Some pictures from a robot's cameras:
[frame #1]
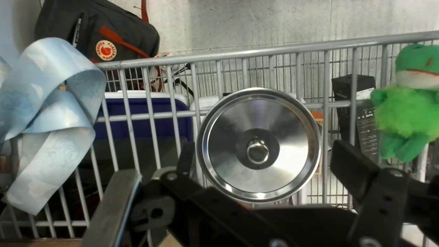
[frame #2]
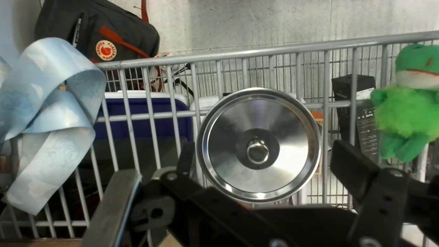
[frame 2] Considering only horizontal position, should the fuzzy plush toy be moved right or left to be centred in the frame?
Left.

